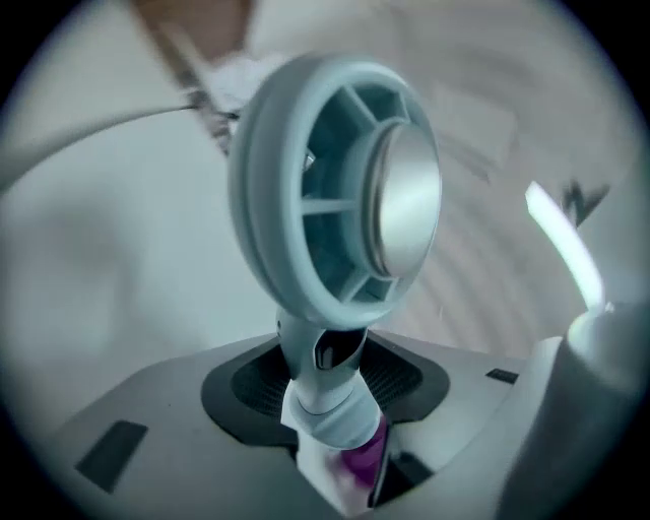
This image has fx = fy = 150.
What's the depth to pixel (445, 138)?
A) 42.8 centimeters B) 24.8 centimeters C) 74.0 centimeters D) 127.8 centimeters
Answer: D
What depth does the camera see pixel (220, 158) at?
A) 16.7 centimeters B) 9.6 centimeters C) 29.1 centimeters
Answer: C
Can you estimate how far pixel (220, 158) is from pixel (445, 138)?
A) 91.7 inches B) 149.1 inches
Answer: A
